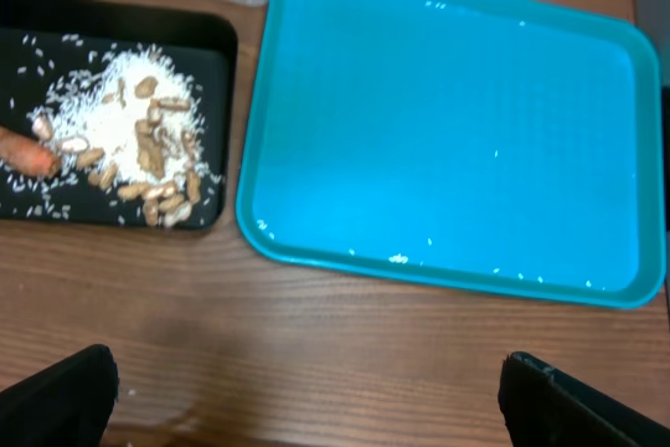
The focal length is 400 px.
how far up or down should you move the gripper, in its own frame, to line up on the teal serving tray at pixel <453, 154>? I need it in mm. Shift 37mm down.
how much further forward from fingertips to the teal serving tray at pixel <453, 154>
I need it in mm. Estimated 307mm.
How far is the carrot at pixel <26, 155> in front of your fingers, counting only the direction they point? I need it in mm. Something like 227mm.
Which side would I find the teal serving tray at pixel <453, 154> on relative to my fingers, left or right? Right for the teal serving tray at pixel <453, 154>.
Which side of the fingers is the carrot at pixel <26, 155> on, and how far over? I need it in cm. 21.7cm left.
